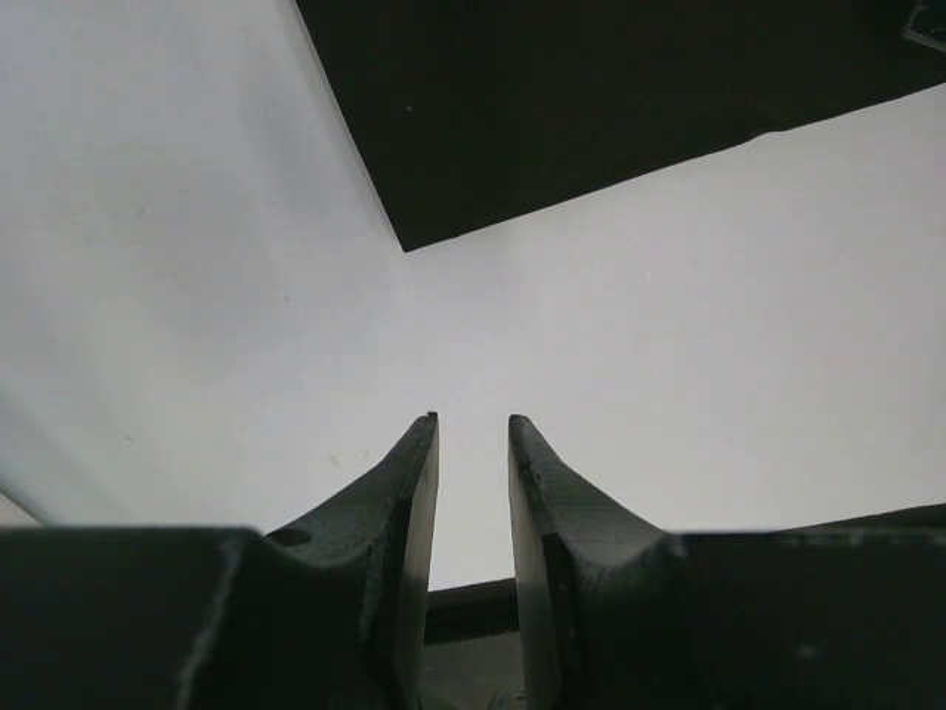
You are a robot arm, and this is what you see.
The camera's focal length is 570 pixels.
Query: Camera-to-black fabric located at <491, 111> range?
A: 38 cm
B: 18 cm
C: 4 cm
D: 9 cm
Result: B
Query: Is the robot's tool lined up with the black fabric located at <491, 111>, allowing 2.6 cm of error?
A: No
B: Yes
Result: A
